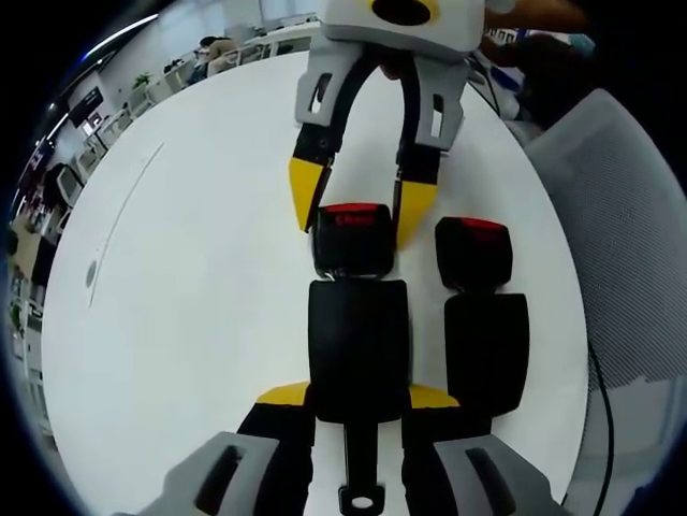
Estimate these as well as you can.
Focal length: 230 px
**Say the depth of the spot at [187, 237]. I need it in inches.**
7 in

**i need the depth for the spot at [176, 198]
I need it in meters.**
0.18 m

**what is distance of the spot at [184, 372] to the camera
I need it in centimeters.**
13 cm

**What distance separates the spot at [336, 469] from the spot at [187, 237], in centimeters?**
22 cm

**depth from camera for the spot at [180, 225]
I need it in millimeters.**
171 mm

